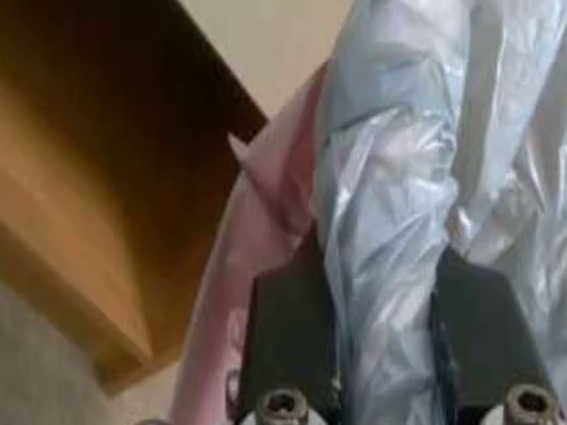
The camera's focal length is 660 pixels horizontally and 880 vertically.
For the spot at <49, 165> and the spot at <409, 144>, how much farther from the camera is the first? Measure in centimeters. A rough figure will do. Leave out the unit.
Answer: 42
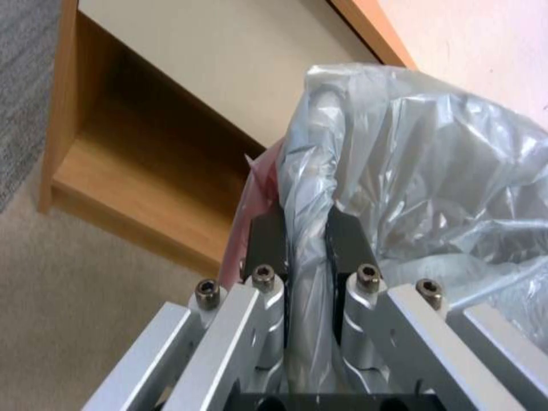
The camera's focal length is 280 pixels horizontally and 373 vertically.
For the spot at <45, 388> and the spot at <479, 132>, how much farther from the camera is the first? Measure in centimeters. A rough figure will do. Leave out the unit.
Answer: 19
